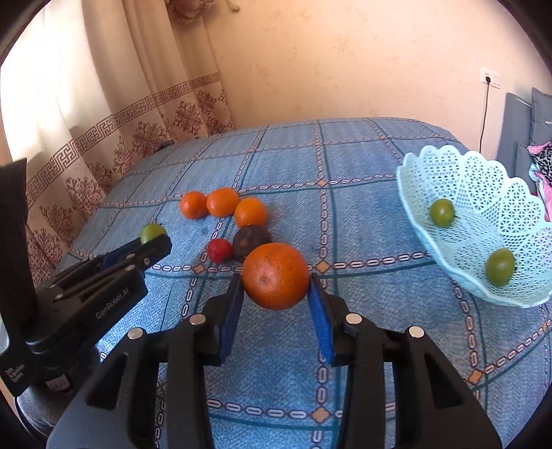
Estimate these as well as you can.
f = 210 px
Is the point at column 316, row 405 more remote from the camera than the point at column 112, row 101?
Nope
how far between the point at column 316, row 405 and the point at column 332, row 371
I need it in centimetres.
~2.8 cm
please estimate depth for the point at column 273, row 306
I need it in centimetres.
~10.7 cm
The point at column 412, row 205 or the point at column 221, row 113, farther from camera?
The point at column 221, row 113
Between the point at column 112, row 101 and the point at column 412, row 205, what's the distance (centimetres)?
~75.4 cm
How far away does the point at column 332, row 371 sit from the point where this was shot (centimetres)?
~12.1 cm
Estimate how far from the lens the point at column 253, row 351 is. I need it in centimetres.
~14.3 cm
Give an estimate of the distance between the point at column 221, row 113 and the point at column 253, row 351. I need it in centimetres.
~109.9 cm
